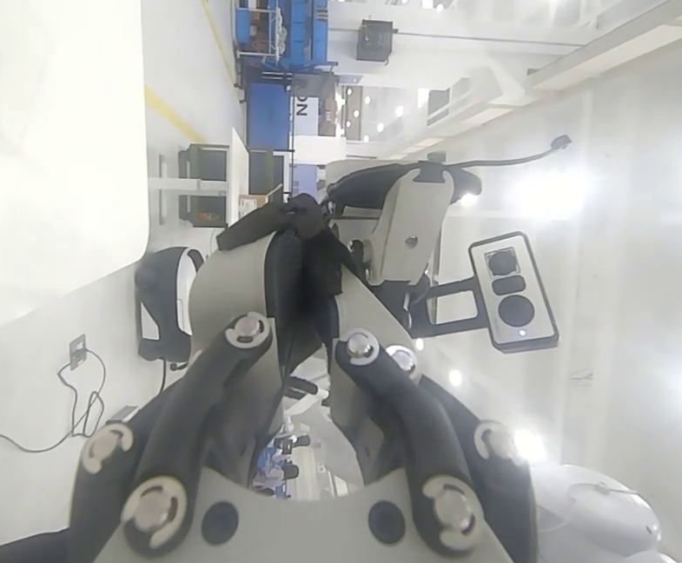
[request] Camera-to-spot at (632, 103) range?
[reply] The spot at (632, 103) lies at roughly 13.7 feet from the camera.
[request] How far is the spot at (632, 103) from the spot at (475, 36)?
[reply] The straight-line distance between the spot at (632, 103) and the spot at (475, 36) is 6.4 feet.
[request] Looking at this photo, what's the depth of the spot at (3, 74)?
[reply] The spot at (3, 74) appears at a camera distance of 0.8 feet.
